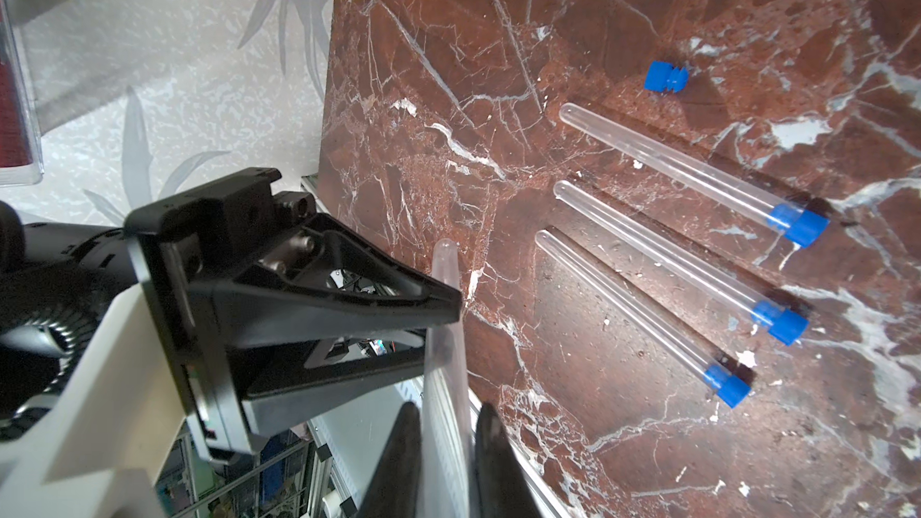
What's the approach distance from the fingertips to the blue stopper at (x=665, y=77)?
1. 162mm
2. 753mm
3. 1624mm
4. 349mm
1. 162mm
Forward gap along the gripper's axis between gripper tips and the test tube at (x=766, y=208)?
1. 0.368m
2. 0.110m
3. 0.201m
2. 0.110m
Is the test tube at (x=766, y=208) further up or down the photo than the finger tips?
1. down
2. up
2. up
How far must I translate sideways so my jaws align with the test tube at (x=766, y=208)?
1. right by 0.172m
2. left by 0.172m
1. right by 0.172m
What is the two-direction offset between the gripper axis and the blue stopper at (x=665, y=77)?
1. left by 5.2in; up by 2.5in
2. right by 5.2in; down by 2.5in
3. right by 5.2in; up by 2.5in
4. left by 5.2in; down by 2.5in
3. right by 5.2in; up by 2.5in
